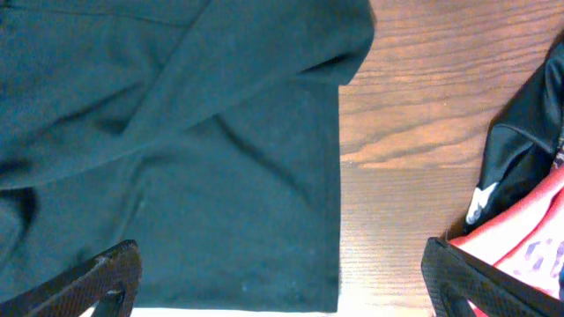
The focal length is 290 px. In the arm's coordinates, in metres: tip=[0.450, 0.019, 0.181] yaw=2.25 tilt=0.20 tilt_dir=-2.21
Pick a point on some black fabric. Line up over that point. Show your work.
Black fabric: pixel (522, 143)
Where the gripper would land: (290, 148)
Gap right in the image ≈ 0.209 m
Gap up in the image ≈ 0.010 m
Image right, in the arm's axes = (cos(yaw), sin(yaw)) = (cos(2.25), sin(2.25)) = (-0.628, 0.778)
Image up, in the arm's axes = (-sin(yaw), cos(yaw)) = (-0.778, -0.628)
Move = gap right × image right + gap up × image up = 0.209 × (-0.628, 0.778) + 0.010 × (-0.778, -0.628) = (-0.139, 0.156) m
Goal = tip + move = (0.450, 0.019) + (-0.139, 0.156) = (0.311, 0.175) m
Length of the move = √((-0.139)² + 0.156²) = 0.209 m
Lined up already (within 0.02 m)? 0.209 ≥ 0.02, so no
